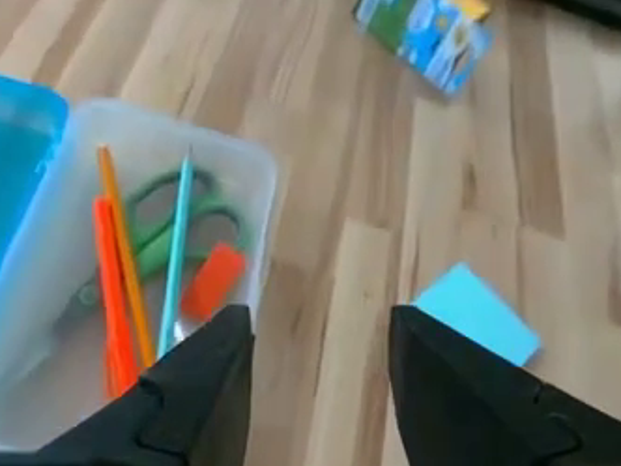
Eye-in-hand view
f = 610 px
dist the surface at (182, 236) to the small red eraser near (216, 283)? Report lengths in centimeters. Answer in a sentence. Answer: It comes to 3.4 centimeters.
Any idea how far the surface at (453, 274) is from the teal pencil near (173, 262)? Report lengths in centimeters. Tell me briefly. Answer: roughly 19.2 centimeters
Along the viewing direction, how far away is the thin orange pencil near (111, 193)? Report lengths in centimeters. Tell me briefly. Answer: Looks like 34.8 centimeters.
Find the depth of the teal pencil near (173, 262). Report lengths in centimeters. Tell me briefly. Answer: Maybe 34.6 centimeters.
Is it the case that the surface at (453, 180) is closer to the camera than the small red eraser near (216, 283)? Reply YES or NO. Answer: NO
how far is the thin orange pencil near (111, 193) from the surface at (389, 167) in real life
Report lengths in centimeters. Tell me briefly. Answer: Around 21.0 centimeters.
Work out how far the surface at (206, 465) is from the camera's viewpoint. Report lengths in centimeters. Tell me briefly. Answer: Around 6.3 centimeters.
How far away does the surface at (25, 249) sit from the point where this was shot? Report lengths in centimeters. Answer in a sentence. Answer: The camera is 33.4 centimeters from the surface at (25, 249).
